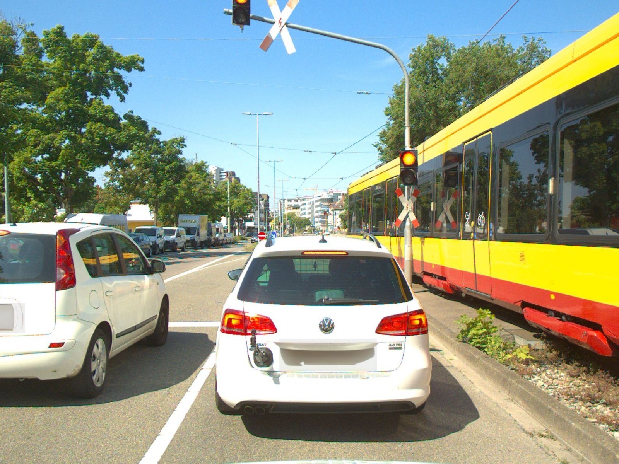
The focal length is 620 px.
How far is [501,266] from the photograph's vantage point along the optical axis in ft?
29.1

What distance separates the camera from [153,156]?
5597cm

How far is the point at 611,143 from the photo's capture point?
605 cm

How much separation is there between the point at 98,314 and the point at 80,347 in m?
0.36

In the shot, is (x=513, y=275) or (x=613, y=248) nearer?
(x=613, y=248)

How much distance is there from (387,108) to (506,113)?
173ft

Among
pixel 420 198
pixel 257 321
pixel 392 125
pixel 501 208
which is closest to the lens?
pixel 257 321

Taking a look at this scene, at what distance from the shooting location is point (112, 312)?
600 cm

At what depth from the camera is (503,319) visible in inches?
368

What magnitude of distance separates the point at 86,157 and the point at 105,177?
10.9m

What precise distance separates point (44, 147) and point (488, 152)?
26.5 m

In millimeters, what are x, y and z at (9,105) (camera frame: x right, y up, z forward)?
(-12017, 4819, 25013)

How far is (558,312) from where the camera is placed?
279 inches

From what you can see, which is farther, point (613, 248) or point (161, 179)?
point (161, 179)

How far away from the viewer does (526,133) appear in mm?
7952

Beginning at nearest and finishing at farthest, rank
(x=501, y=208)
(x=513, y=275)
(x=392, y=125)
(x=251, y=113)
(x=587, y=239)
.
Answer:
(x=587, y=239), (x=513, y=275), (x=501, y=208), (x=251, y=113), (x=392, y=125)

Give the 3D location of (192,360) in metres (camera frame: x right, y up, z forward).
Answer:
(-1.38, -1.43, 7.34)

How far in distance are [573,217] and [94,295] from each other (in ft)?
16.9

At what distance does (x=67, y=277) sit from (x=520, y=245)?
18.2 feet

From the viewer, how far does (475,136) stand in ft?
33.8

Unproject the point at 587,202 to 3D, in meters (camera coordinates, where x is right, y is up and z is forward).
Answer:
(2.81, 0.28, 6.29)

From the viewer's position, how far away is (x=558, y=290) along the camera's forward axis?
708 centimetres

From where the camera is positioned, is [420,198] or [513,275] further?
[420,198]
